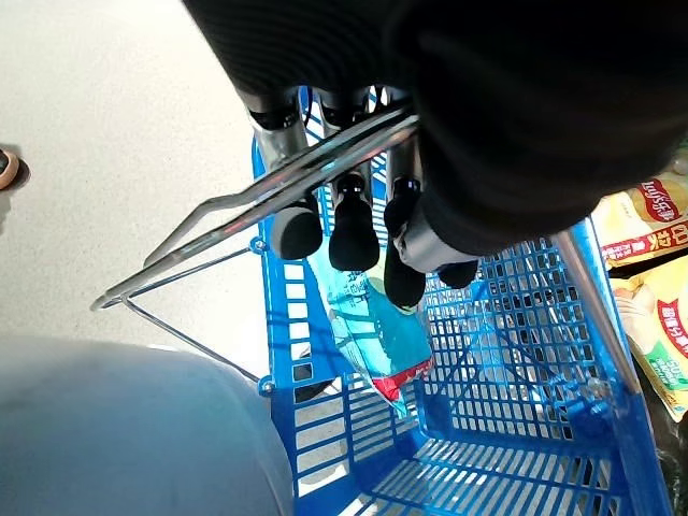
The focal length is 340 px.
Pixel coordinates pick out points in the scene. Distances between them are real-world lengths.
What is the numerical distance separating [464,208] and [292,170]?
48 millimetres

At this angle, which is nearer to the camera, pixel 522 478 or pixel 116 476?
pixel 116 476

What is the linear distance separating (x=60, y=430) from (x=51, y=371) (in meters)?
0.045

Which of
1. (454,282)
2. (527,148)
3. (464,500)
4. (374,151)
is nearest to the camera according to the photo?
(527,148)

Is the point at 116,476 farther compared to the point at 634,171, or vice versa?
the point at 116,476

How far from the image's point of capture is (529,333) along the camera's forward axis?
0.397 metres

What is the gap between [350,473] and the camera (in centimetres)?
34.5

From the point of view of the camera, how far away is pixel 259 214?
0.102 meters

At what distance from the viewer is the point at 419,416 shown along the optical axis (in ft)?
1.467

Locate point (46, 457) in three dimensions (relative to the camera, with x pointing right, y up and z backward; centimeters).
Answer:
(-13.1, -7.7, -14.3)

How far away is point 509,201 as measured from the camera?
66 millimetres

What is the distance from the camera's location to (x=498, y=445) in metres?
0.389

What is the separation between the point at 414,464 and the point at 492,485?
8.9cm

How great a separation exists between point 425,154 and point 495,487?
0.359 meters

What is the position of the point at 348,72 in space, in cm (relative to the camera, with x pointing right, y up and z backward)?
(-0.1, 4.2, -6.9)

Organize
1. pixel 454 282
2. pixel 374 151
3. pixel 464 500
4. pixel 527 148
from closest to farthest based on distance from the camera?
pixel 527 148 < pixel 374 151 < pixel 454 282 < pixel 464 500

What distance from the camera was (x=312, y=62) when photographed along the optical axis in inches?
2.69

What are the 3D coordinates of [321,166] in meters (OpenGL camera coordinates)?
(-0.008, 0.031, -0.092)

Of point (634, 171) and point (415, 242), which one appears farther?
point (415, 242)

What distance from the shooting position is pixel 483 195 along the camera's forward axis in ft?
0.219

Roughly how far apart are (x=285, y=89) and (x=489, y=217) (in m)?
0.058

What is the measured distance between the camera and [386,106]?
0.294 feet

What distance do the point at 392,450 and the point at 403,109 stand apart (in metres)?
0.396
